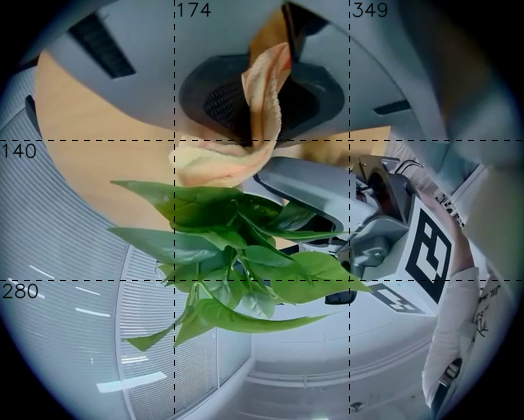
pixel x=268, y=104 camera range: 0.084 meters
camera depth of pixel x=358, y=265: 0.098 meters
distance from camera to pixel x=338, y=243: 0.119 meters
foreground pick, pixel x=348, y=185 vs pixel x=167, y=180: pixel x=348, y=185
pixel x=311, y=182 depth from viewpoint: 0.077 meters
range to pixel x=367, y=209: 0.072 meters
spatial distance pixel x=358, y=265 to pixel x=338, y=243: 0.031 meters
